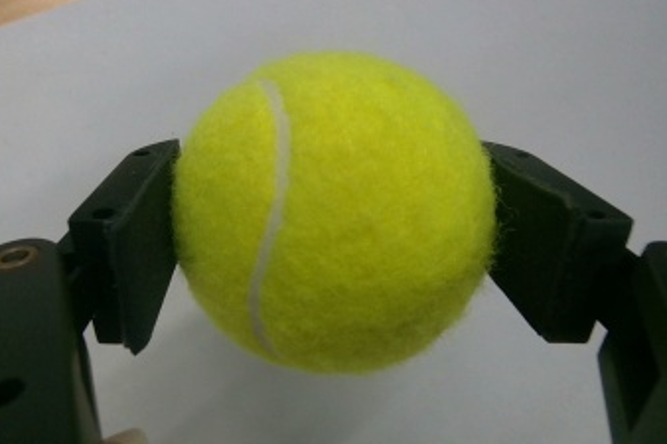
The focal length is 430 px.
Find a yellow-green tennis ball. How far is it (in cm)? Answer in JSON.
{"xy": [334, 202], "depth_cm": 7.6}
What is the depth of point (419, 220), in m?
0.08
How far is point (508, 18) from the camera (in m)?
0.25
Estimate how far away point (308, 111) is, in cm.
7.9
